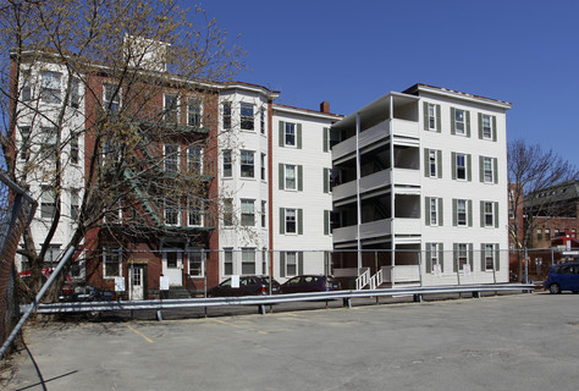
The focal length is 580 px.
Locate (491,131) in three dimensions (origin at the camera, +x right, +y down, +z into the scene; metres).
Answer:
(14.01, -4.47, 41.38)

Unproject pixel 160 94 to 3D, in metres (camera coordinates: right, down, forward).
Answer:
(-3.93, -3.07, 17.47)

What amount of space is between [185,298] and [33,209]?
13.7 meters

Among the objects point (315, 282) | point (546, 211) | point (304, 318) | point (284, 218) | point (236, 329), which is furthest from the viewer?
point (546, 211)

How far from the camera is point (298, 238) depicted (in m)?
38.3

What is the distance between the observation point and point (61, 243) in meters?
27.5

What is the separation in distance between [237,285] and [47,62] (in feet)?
34.2

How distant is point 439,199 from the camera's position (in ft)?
125

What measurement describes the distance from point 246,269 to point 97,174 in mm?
16757

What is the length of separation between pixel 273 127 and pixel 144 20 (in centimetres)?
2232

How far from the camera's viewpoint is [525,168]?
5040 cm

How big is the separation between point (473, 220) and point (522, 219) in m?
17.1

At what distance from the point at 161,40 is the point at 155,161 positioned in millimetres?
3574

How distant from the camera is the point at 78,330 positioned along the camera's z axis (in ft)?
52.2

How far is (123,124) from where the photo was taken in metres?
14.9

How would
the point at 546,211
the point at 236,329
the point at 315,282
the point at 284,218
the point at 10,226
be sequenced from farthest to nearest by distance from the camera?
the point at 546,211 → the point at 284,218 → the point at 315,282 → the point at 236,329 → the point at 10,226

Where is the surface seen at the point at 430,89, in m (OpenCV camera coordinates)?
(9.03, -6.79, 37.91)

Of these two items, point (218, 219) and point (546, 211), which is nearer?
point (218, 219)

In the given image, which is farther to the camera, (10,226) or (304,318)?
(304,318)

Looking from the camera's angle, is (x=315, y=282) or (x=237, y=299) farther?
(x=315, y=282)

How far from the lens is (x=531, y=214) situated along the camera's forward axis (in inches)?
2079

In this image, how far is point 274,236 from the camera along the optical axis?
1460 inches

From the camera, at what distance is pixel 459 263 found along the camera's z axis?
106ft
